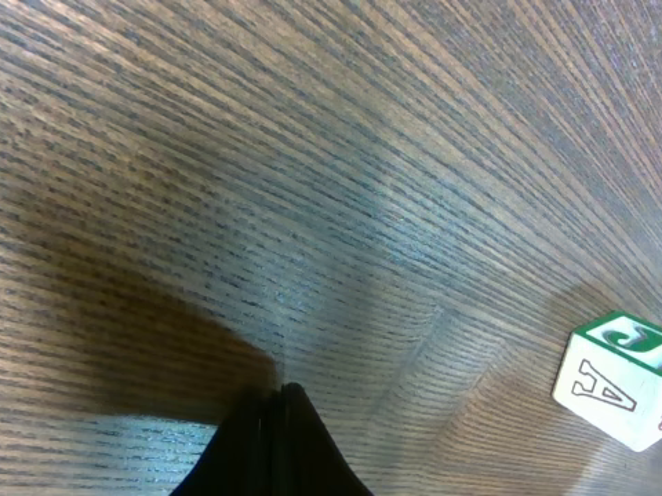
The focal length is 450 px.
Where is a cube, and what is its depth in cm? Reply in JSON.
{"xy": [635, 369], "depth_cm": 14.0}
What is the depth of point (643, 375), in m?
0.138
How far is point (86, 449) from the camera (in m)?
0.083
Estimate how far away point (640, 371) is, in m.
0.138
